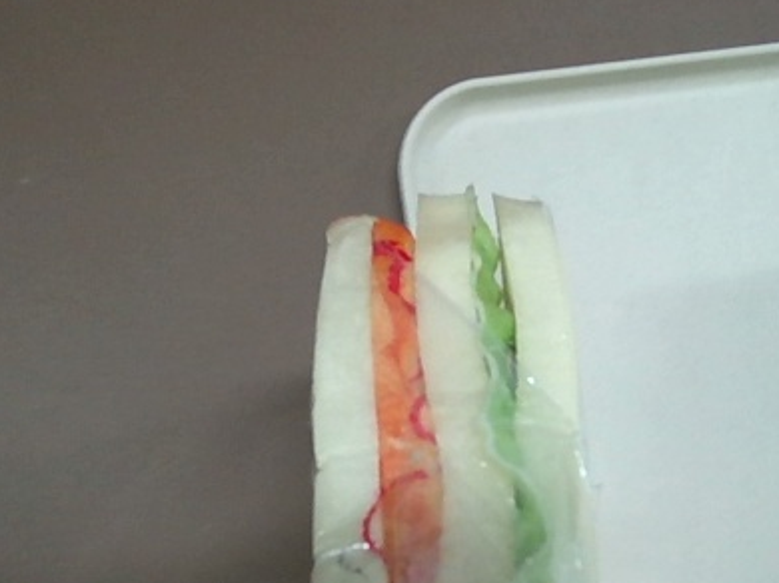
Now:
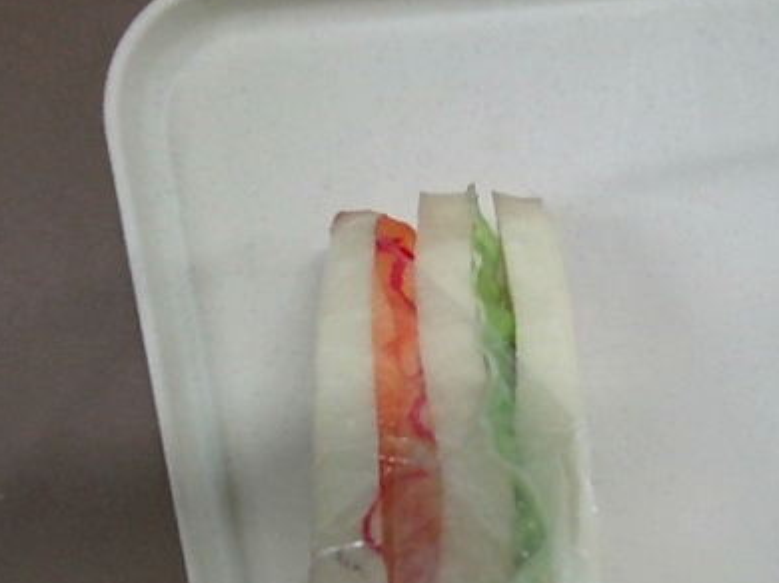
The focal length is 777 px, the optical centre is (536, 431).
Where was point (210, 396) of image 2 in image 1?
hidden
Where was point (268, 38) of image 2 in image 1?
[493, 117]
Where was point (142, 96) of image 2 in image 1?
[416, 156]
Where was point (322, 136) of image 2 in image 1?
[527, 178]
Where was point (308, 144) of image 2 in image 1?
[518, 183]
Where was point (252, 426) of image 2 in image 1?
hidden
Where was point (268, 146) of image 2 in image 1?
[493, 185]
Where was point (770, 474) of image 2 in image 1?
out of view
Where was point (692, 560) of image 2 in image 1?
out of view
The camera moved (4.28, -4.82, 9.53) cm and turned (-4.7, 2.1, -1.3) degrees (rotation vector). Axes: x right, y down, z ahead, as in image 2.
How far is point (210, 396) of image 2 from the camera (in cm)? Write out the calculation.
Match in image 1: hidden, so can't triangulate
Depth ≈ 20.2 cm
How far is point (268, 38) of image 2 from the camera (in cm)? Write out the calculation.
Match in image 1: (493, 117)
Lens distortion: small
With the camera's turn undone = (493, 117) rotated by (4.7, -2.1, 1.3) degrees = (470, 38)
Disparity in x = 470 − 268 = 202 px
Pixels from centre = 470 − 536 = -66 px
Depth = (focal length × move right − pixels from centre × move ahead) / disparity = (777 × 4.28 − (-66) × 9.53) / 202 = (3325.56 − (-628.98)) / 202 = 3954.54 / 202 = 19.6 cm
